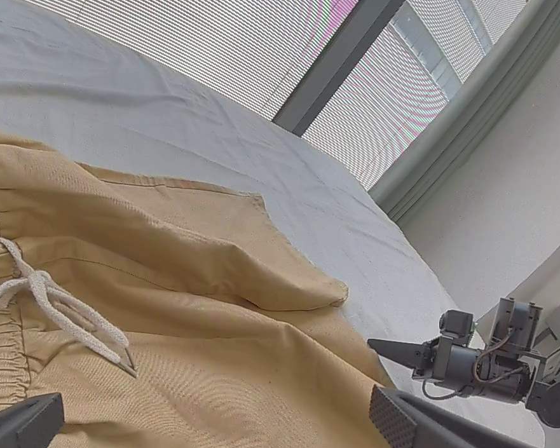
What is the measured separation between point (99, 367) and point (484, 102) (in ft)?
7.07

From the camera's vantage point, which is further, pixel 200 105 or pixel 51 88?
pixel 200 105

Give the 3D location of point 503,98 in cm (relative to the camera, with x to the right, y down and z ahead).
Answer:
(133.6, -72.1, 174.0)

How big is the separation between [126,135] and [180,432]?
411 mm

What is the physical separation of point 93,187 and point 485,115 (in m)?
2.14

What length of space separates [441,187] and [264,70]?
1323 mm

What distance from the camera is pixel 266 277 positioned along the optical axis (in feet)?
1.04

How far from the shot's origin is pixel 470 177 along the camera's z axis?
75.47 inches

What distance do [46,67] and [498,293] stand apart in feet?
6.95

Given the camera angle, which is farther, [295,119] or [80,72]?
[295,119]

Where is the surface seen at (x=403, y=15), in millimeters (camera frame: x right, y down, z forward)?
(592, -931, 1344)

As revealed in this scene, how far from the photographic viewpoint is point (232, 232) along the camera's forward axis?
17.19 inches

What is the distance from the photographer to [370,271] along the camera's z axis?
70.7 cm

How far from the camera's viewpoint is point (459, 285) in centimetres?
182.6

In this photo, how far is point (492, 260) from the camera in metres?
1.73

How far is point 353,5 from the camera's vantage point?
4.332ft

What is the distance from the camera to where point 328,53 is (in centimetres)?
139.3

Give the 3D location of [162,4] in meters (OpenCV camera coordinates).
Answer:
(-0.381, -0.785, 0.982)

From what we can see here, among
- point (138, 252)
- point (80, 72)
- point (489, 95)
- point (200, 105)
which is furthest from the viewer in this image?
point (489, 95)

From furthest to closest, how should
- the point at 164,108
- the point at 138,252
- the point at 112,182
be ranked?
the point at 164,108, the point at 112,182, the point at 138,252

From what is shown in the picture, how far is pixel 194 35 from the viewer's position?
111.1 cm

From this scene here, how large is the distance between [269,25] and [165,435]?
1408 millimetres

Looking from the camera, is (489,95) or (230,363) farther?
(489,95)
